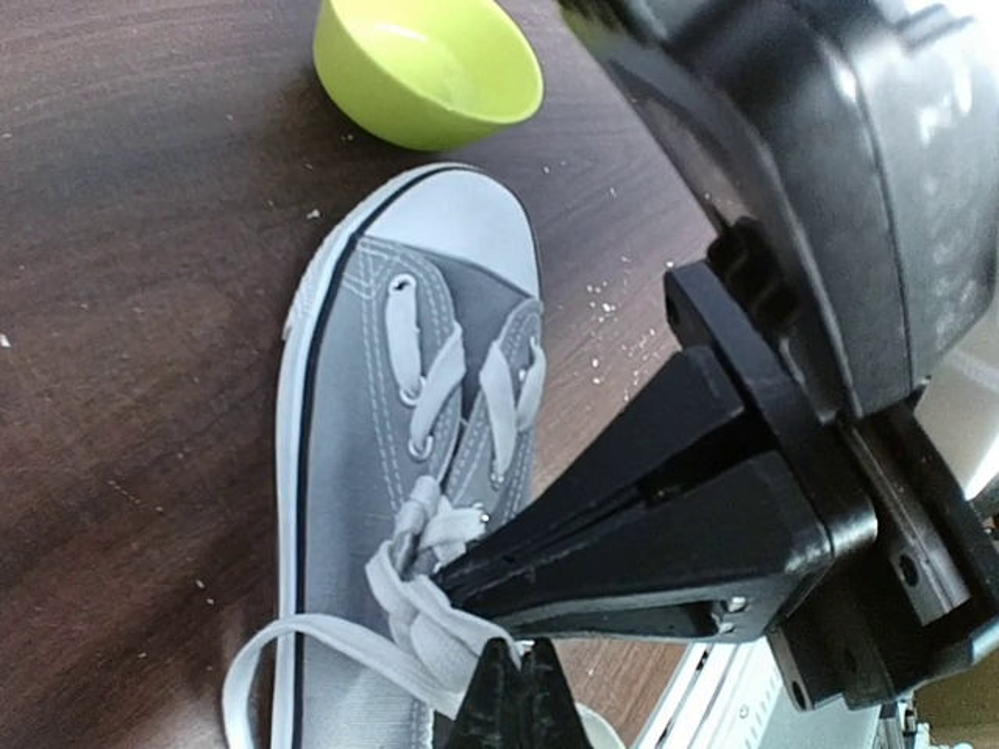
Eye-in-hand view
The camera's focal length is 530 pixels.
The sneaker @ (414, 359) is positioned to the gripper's left.
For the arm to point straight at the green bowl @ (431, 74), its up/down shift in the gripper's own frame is 5 in up.
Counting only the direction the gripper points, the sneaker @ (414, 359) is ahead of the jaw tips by 3 in.
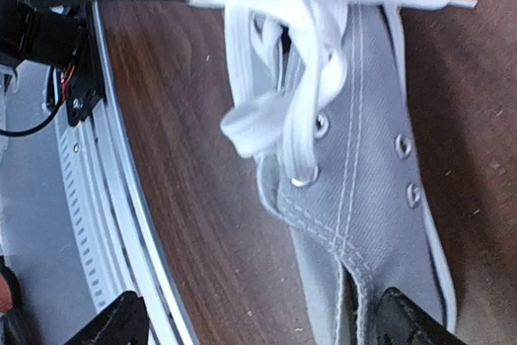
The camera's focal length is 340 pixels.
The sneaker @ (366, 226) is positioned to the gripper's right.
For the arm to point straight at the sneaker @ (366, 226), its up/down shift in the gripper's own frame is 1 in up.
